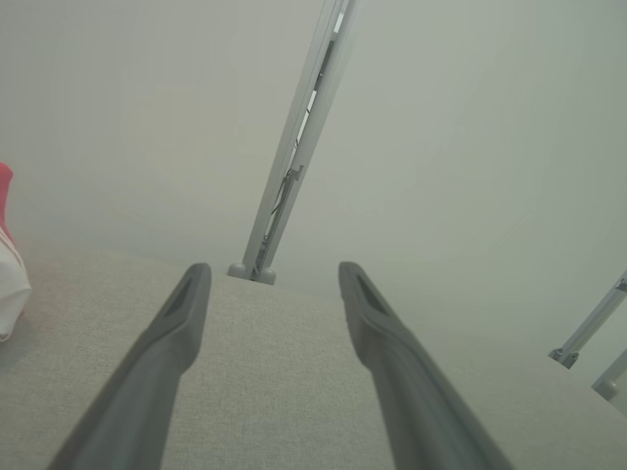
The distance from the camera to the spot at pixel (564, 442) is 37.0 cm.
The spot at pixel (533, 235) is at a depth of 85.4 cm.
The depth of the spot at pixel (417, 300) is 88.1 cm.
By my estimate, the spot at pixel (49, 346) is 22.5 cm from the camera.
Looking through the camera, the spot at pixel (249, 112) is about 62.4 cm away.
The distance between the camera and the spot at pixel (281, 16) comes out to 57.4 cm.
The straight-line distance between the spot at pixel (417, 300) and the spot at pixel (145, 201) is 71.9 cm.
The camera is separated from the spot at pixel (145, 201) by 64.6 cm.
